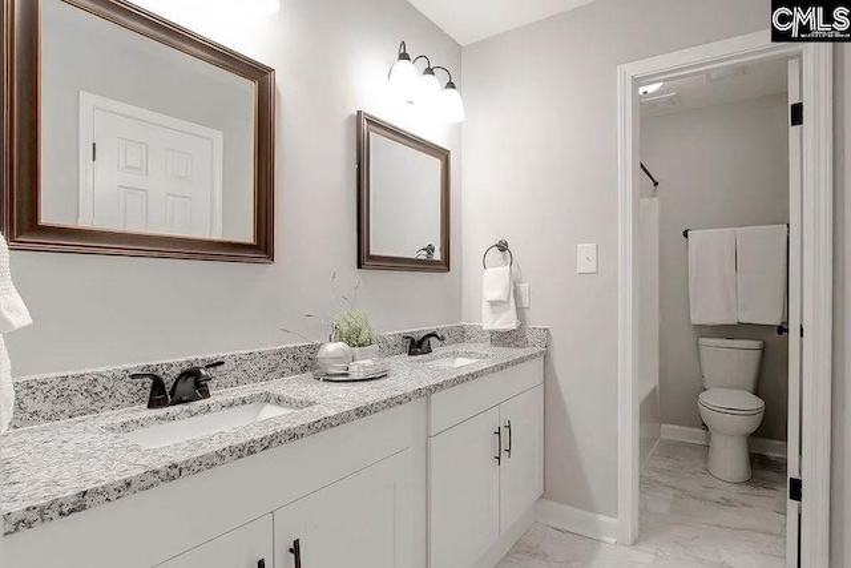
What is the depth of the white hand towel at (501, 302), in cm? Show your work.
Endpoints: (495, 267), (501, 331)
Physical span ≈ 32.5 cm
Span in the image = √((501 - 495)² + (331 - 267)²) = 64 px
Focal length ≈ 470 px
Depth = focal length × physical span / span in the image = 470 × 32.5 / 64 = 238.7 cm
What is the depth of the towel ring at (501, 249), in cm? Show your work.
Endpoints: (482, 256), (513, 256)
Physical span ≈ 16.3 cm
Span in the image = 513 - 482 = 31 px
Depth = focal length × physical span / span in the image = 470 × 16.3 / 31 = 247.1 cm
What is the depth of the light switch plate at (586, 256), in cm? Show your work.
Endpoints: (586, 243), (586, 274)
Physical span ≈ 14.5 cm
Span in the image = 274 - 243 = 31 px
Depth = focal length × physical span / span in the image = 470 × 14.5 / 31 = 219.8 cm
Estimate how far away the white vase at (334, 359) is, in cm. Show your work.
Endpoints: (315, 357), (353, 357)
Physical span ≈ 12.2 cm
Span in the image = 353 - 315 = 38 px
Depth = focal length × physical span / span in the image = 470 × 12.2 / 38 = 150.9 cm
